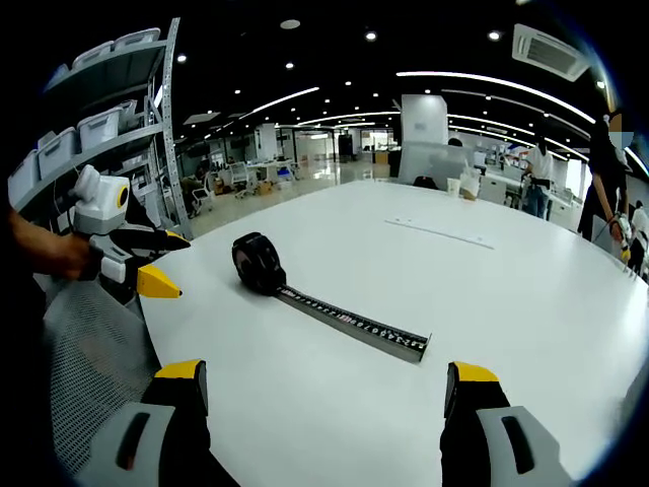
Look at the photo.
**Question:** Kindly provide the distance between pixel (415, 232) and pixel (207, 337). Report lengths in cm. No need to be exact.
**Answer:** ~48 cm

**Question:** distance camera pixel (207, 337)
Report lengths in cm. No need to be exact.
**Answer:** ~24 cm

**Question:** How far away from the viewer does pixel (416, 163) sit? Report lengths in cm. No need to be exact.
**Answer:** ~108 cm

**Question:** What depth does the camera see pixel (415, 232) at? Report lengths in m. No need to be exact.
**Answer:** ~0.49 m

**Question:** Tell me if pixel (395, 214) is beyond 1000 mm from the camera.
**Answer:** No

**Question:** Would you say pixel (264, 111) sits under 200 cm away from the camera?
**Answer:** No

